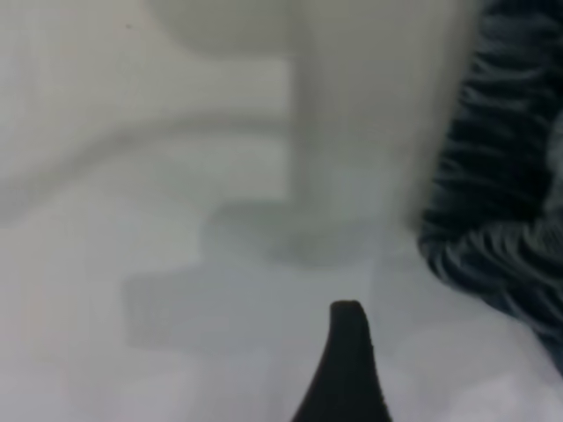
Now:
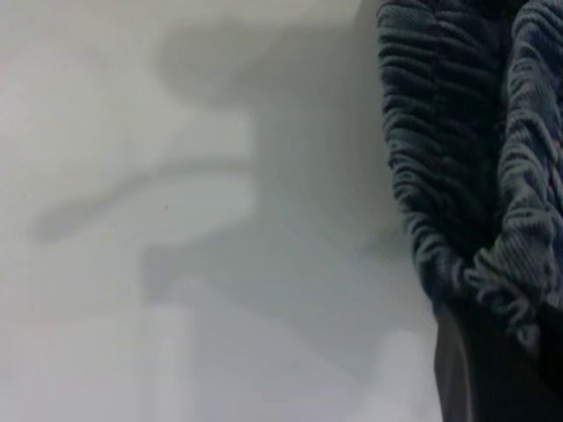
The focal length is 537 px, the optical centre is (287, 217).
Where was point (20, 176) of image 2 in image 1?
out of view
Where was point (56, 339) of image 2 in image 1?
out of view
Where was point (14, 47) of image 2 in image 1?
out of view
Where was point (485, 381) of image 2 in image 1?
on the gripper
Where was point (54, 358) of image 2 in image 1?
out of view
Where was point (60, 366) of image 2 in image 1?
out of view
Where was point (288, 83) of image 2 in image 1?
out of view
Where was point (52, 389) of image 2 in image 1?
out of view
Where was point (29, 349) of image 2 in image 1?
out of view
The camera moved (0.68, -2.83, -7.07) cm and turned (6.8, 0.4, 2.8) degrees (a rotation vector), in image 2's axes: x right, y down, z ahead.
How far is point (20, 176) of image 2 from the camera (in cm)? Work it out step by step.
Same point in image 1: out of view, so can't triangulate
Estimated depth ≈ 19.5 cm
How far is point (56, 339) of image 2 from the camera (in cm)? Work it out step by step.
Same point in image 1: out of view, so can't triangulate
Estimated depth ≈ 20.1 cm
